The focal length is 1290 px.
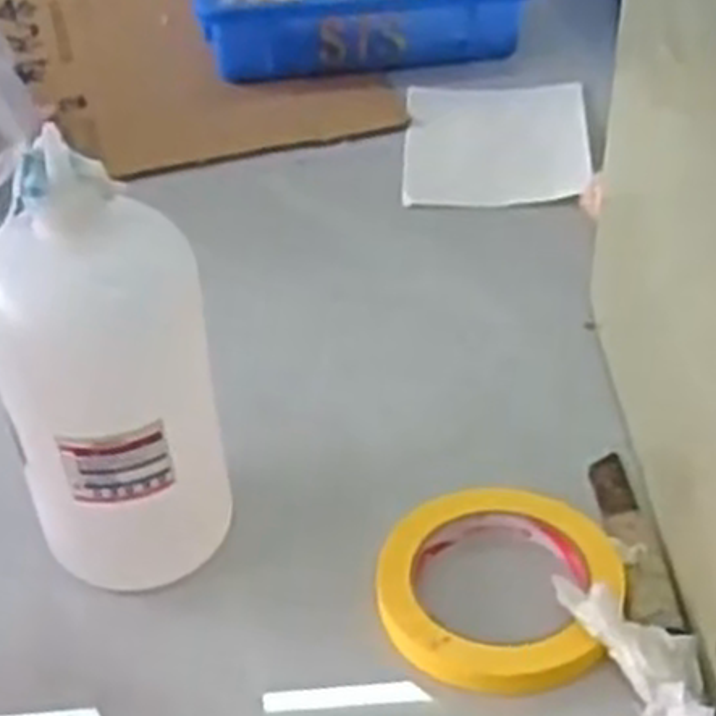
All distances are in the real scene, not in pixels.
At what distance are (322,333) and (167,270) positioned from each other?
210 millimetres

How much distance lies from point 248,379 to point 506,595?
0.202 m

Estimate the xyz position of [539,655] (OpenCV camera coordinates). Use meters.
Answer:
(0.077, 0.126, 0.541)

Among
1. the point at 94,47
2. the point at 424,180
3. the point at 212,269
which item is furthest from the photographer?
the point at 94,47

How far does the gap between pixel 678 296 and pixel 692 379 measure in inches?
1.57

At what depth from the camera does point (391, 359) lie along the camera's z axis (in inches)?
28.03

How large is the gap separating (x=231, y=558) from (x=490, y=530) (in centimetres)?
12.3

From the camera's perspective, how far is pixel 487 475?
0.639 metres

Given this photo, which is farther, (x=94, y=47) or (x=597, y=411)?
(x=94, y=47)

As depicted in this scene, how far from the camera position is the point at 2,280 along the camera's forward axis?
20.14 inches

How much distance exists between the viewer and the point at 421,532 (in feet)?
1.963

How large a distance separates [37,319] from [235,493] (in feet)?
0.507

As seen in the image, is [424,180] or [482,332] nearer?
[482,332]

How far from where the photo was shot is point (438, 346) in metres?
0.719

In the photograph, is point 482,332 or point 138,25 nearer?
point 482,332

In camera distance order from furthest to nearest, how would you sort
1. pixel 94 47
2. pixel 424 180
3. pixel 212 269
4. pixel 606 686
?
1. pixel 94 47
2. pixel 424 180
3. pixel 212 269
4. pixel 606 686

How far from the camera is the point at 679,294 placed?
1.832 feet

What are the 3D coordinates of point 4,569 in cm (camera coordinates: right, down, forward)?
(-17.1, 10.2, 60.7)

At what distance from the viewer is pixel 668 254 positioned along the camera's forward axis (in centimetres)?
57.4

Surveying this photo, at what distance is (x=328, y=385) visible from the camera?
693 mm

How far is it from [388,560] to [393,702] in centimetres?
7.7

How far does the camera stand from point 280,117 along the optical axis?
91.9 centimetres

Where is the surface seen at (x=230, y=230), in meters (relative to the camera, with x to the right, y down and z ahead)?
(-0.079, -0.078, 0.798)
